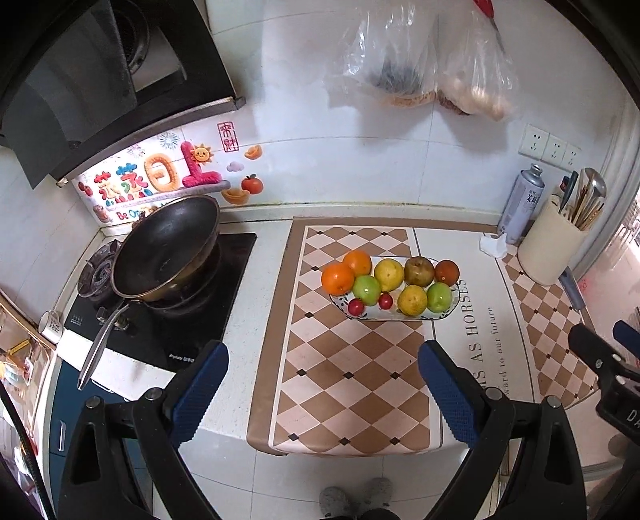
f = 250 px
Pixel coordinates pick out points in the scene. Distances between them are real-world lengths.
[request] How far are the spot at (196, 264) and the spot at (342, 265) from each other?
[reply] roughly 277 mm
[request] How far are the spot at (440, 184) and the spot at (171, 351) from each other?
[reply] roughly 761 mm
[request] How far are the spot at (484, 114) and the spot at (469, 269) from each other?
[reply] roughly 362 mm
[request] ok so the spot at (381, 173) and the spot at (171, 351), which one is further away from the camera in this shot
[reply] the spot at (381, 173)
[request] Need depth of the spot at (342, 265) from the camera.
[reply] roughly 459 mm
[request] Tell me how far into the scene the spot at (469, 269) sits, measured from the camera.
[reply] roughly 523 mm
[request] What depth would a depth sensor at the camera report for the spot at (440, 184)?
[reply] roughly 558 mm
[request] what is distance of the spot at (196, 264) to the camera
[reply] roughly 415 mm
